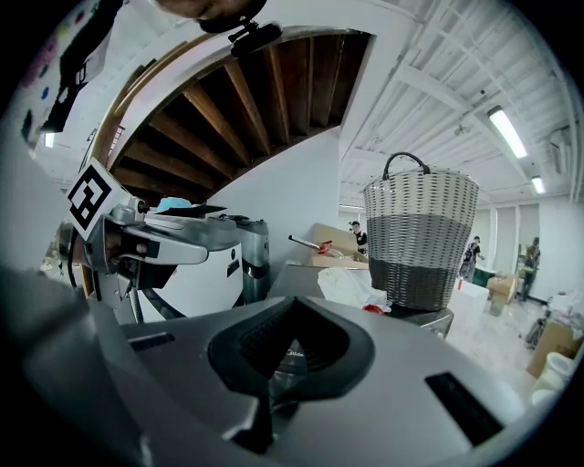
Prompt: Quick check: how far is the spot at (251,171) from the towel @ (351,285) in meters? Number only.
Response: 1.69

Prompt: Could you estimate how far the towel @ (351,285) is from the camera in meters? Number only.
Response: 0.43

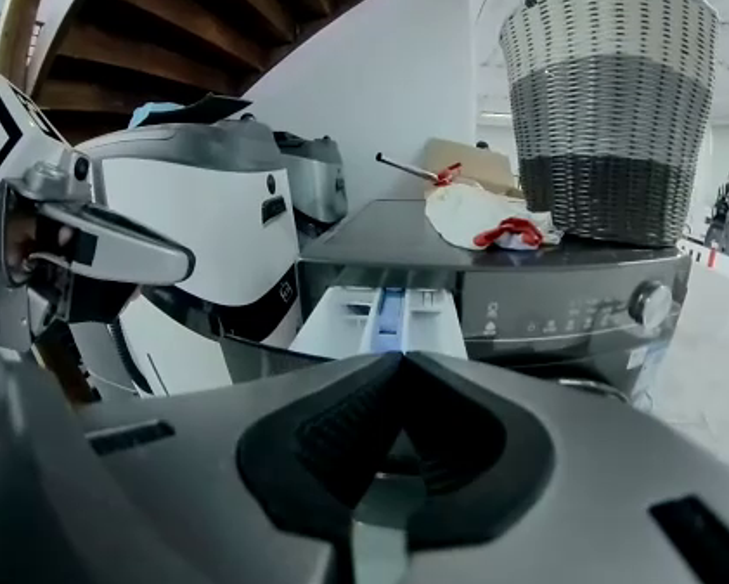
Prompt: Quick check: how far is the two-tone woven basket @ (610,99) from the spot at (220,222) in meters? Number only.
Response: 0.72

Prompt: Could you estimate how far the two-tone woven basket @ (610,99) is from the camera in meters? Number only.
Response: 0.20

